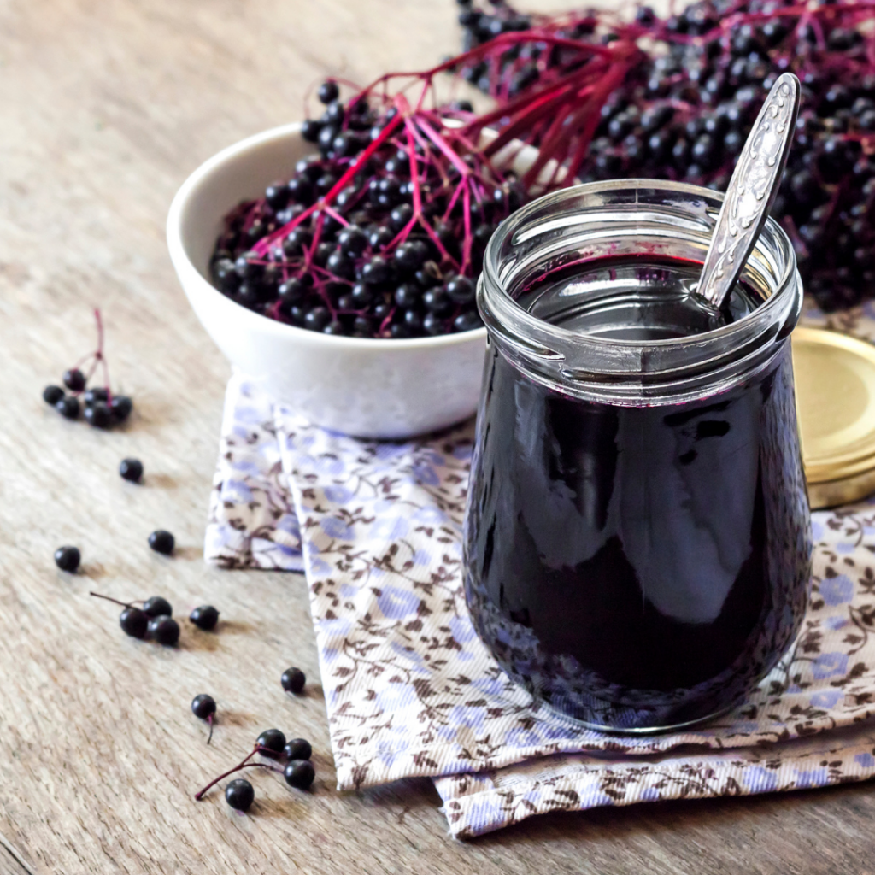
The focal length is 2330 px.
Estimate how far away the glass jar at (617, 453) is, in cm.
52.0
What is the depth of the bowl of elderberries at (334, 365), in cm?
62.0
